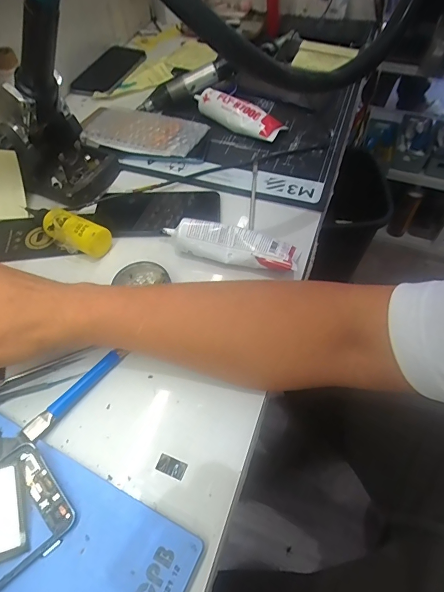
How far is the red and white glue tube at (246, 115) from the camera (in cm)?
58.5
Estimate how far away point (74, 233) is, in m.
0.43
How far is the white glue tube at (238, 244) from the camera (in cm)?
42.8
